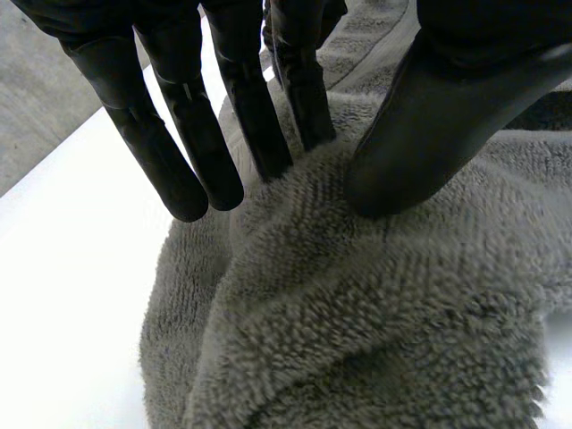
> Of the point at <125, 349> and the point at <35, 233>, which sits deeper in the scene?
The point at <35, 233> is further.
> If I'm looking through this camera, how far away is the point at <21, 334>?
Estimated at 12.6 inches.
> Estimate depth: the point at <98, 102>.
24.1 inches or so.
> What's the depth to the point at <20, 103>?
I'd say 20.9 inches.
